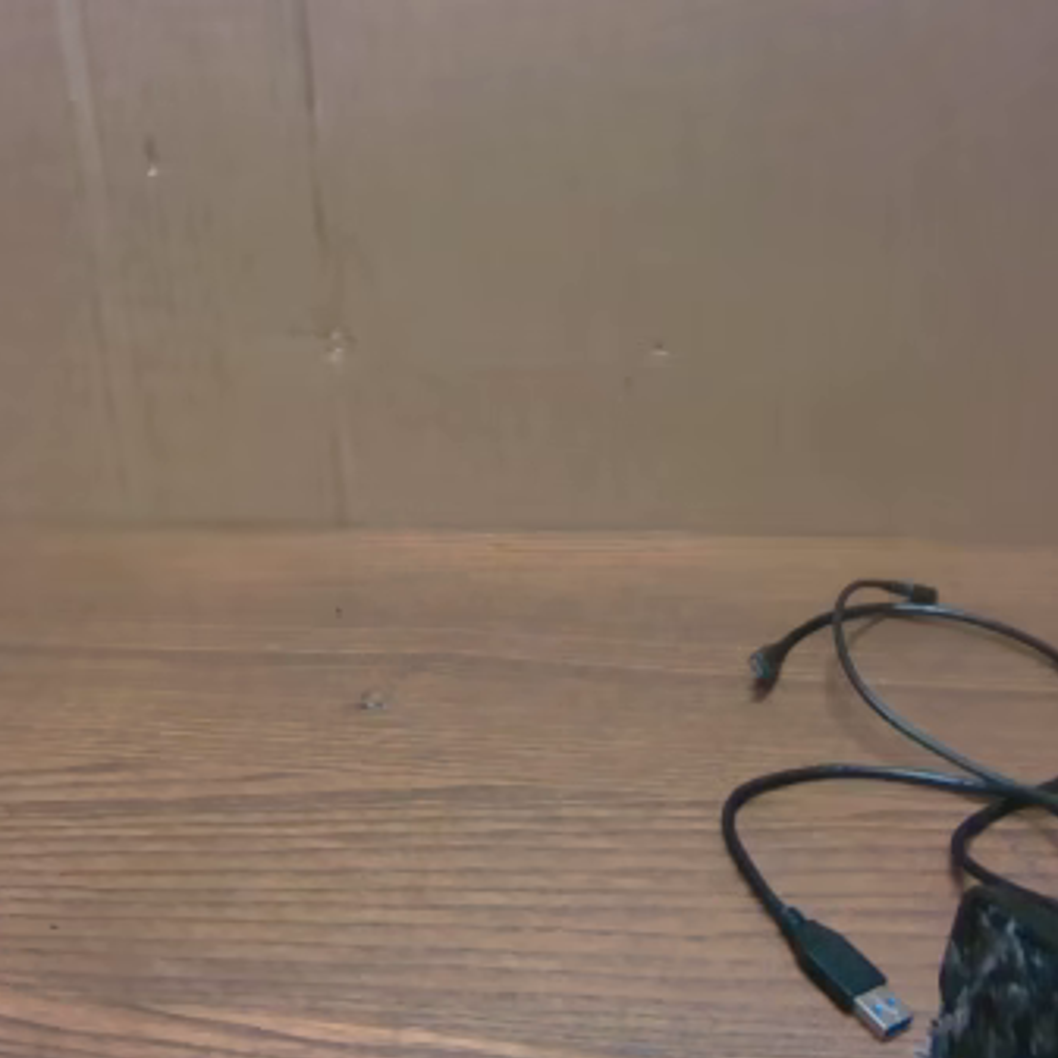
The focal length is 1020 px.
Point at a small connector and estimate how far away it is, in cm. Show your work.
Pixel: (833, 962)
Opposite edges: (776, 915), (903, 1027)
Apparent span = sqrt((903 - 776)**2 + (1027 - 915)**2) = 169 px
Actual span ~ 4.9 cm
Distance = focal length * actual span / apparent span = 1020 * 4.9 / 169 = 29.6 cm
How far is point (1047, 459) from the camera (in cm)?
57.4
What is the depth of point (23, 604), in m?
0.58
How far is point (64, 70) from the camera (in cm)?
56.9
